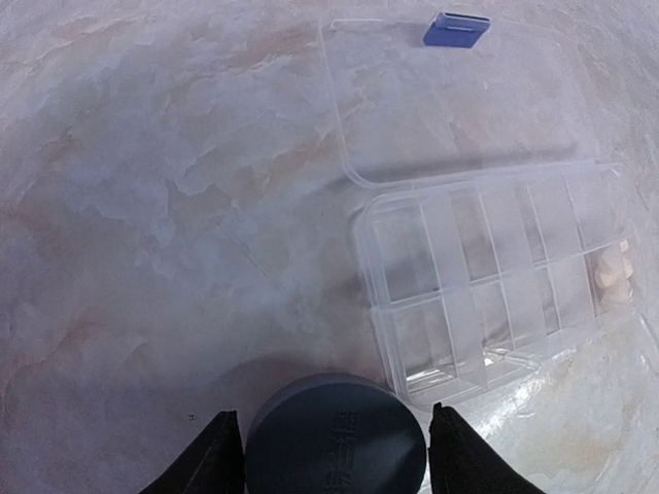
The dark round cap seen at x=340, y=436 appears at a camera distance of 3 inches.
